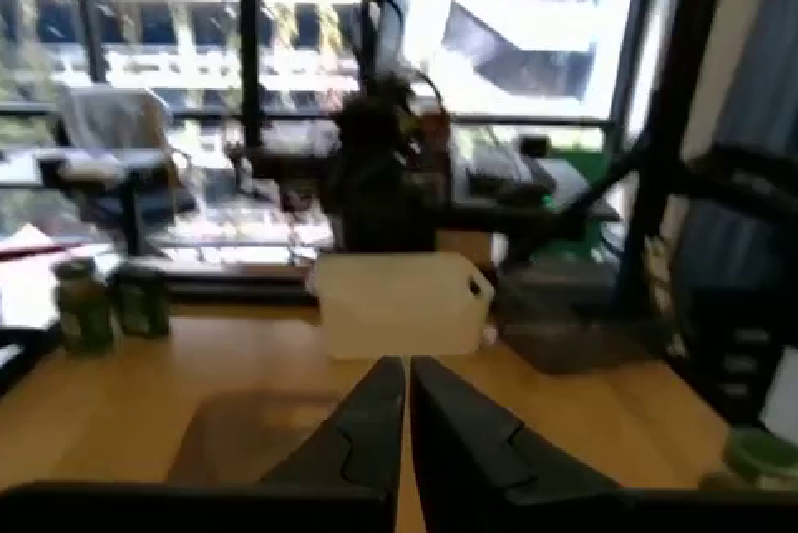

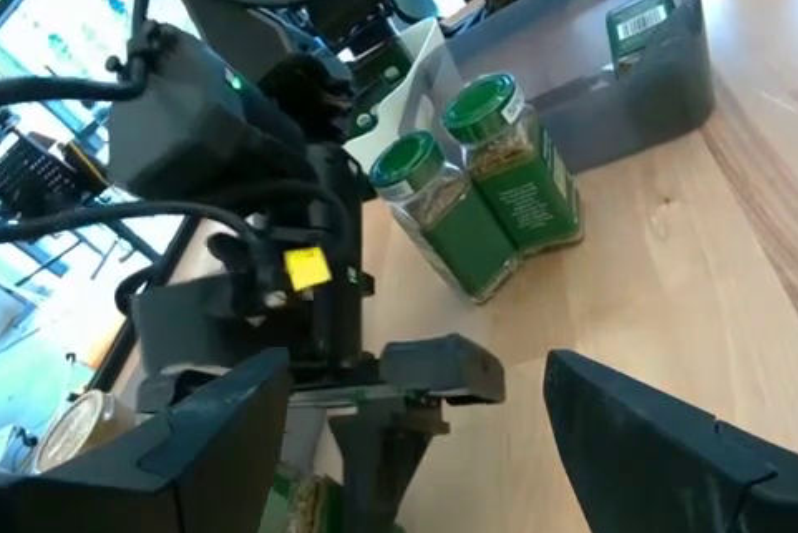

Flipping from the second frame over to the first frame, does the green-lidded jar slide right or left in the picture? left
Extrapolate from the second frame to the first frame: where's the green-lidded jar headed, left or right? left
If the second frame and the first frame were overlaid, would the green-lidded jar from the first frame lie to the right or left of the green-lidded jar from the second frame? left
